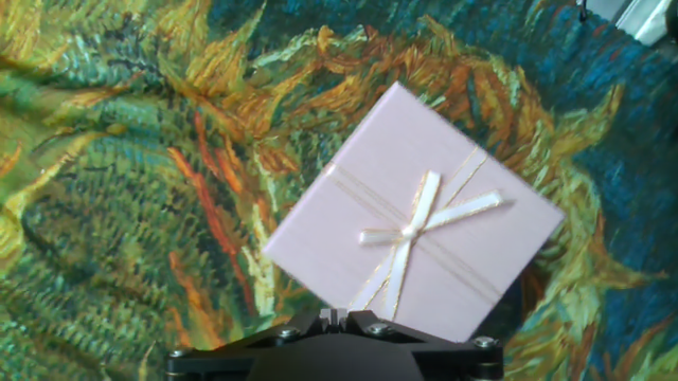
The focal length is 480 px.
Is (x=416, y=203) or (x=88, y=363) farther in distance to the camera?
(x=88, y=363)

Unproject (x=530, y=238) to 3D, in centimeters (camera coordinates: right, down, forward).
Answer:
(12.9, 3.6, 32.8)

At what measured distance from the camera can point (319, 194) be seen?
32.1cm

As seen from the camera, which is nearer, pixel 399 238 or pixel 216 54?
pixel 399 238

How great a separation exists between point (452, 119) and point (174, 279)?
0.860ft

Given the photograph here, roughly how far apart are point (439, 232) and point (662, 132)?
235mm

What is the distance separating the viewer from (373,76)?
0.387 m

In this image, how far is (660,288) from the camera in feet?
1.347

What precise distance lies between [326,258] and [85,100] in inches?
8.78

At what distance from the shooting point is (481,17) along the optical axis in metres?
0.396

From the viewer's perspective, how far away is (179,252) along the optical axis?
1.269ft

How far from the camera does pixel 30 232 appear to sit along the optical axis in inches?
14.90

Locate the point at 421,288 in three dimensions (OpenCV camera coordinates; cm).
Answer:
(5.4, 7.0, 32.5)

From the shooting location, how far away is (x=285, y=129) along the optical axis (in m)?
0.381

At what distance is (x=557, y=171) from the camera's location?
0.403 metres

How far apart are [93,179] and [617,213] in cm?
43.2

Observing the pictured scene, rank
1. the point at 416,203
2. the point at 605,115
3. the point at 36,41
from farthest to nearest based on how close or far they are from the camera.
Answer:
1. the point at 605,115
2. the point at 36,41
3. the point at 416,203

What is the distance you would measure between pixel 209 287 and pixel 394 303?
15.6 centimetres

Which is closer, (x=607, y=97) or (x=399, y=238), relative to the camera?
(x=399, y=238)

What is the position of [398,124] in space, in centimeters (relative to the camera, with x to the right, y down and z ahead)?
(3.8, -4.1, 32.2)

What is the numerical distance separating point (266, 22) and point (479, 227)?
0.229 metres

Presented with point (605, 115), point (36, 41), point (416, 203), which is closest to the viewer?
point (416, 203)

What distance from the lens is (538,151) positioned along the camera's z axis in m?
0.402
